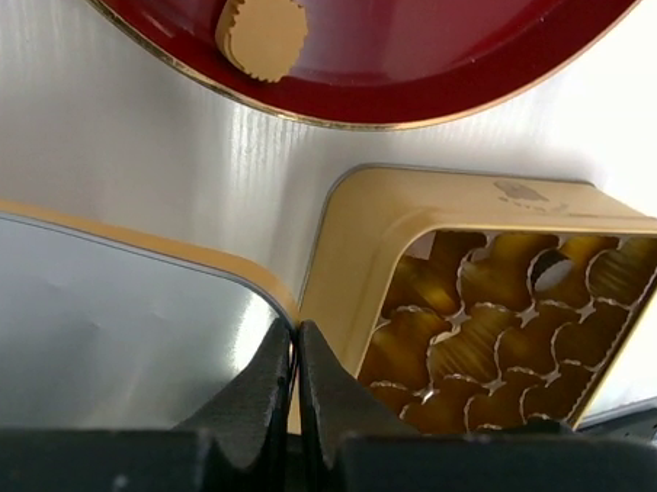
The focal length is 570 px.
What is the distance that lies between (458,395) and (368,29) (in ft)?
0.609

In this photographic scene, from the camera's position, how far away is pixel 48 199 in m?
0.204

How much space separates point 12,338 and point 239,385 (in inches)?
4.27

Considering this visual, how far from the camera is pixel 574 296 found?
297mm

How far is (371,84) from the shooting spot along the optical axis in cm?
23.3

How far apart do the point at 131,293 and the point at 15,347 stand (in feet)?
0.152

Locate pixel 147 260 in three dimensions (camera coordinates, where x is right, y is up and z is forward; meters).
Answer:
(-0.050, -0.004, 0.156)

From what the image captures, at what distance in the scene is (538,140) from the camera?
11.65 inches

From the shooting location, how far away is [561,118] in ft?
0.968

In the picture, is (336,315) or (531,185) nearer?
(336,315)

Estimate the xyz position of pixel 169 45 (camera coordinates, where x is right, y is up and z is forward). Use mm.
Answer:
(-49, 62, 175)

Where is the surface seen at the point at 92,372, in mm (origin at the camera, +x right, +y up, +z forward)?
(-74, -40, 175)

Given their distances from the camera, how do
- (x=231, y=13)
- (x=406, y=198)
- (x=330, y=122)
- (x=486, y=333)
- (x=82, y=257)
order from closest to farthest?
(x=82, y=257) < (x=231, y=13) < (x=330, y=122) < (x=406, y=198) < (x=486, y=333)

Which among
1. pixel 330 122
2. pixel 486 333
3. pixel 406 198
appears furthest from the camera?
pixel 486 333

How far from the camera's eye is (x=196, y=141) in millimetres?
218

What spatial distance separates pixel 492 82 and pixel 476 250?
0.231 ft

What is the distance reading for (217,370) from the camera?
6.62 inches

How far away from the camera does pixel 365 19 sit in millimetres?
219

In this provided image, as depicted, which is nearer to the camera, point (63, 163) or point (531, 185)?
point (63, 163)

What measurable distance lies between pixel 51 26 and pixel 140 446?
183mm

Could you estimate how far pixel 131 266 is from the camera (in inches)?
6.16

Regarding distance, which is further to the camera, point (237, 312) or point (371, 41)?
point (371, 41)

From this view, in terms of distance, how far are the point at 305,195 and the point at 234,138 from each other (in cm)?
4.3
